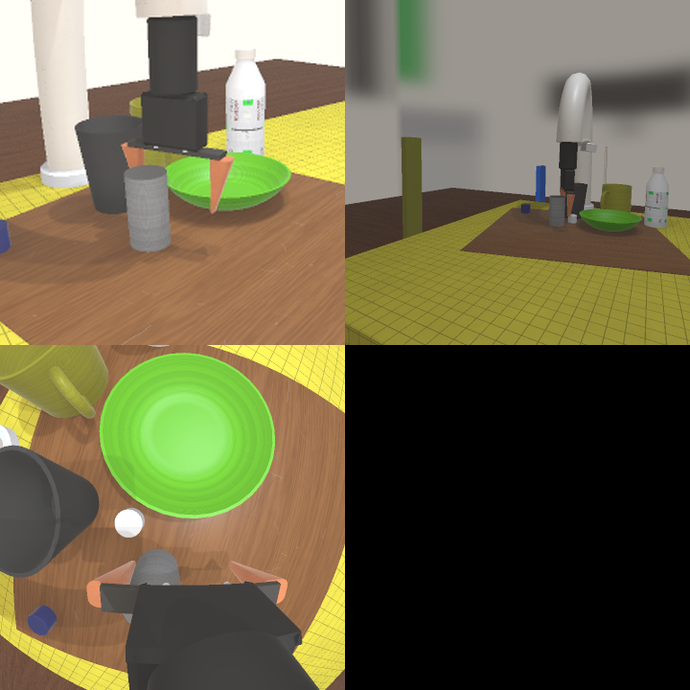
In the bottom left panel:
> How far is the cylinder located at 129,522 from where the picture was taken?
18.7 cm
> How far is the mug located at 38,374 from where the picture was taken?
10.0 cm
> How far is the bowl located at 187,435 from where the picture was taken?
19.6 cm
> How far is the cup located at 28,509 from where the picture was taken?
16.0 cm
